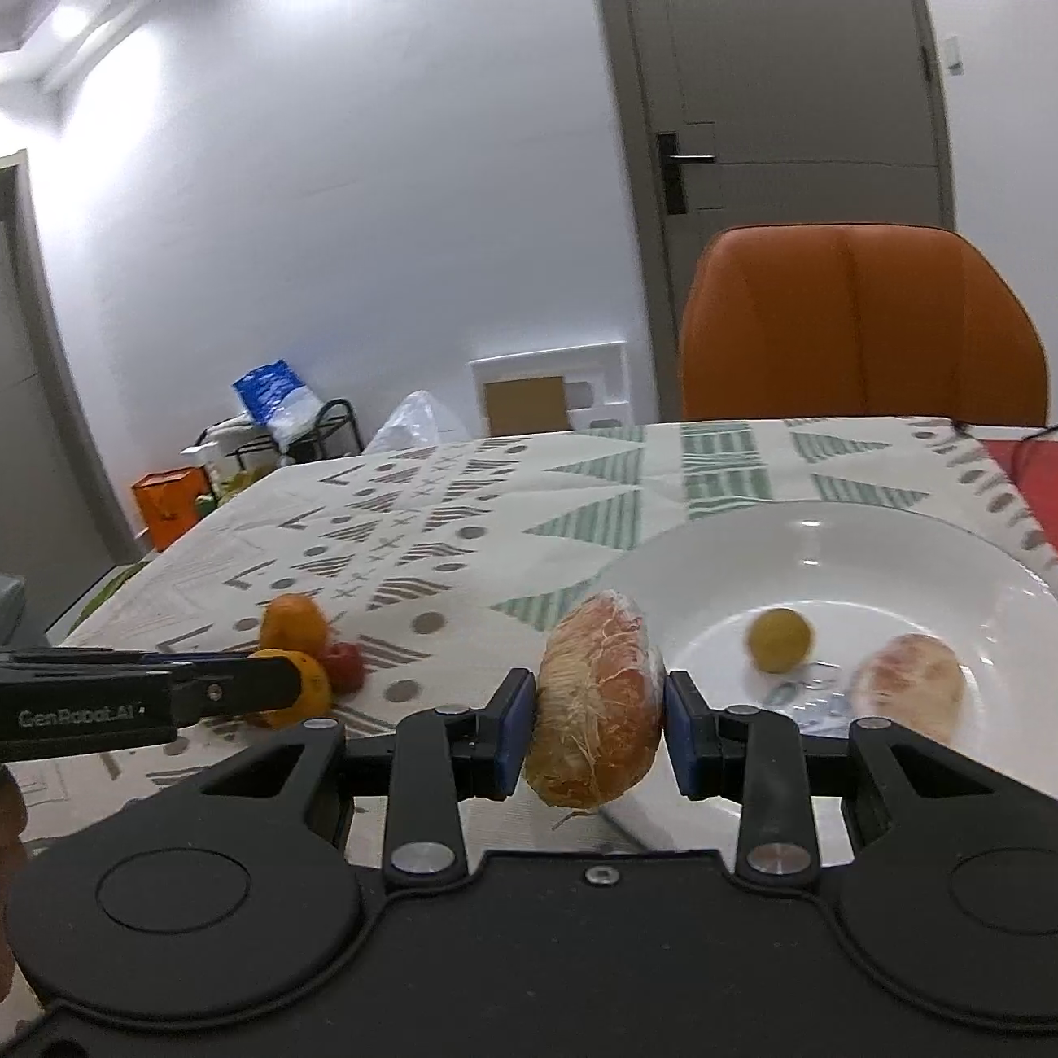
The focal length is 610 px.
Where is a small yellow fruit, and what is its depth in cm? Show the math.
Pixel: (781, 637)
Edges: (750, 654), (809, 624)
Apparent span = √((809 - 750)² + (654 - 624)²) = 66 px
True span ≈ 2.7 cm
Distance from the camera = focal length × true span / apparent span = 610 × 2.7 / 66 = 25.0 cm
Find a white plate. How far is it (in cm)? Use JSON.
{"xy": [872, 574], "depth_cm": 26.7}
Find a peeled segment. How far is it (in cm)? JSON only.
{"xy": [596, 732], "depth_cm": 12.2}
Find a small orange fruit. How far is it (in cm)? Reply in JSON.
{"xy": [293, 622], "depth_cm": 28.1}
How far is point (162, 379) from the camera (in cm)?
196.4
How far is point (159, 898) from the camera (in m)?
0.040
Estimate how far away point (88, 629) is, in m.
0.361
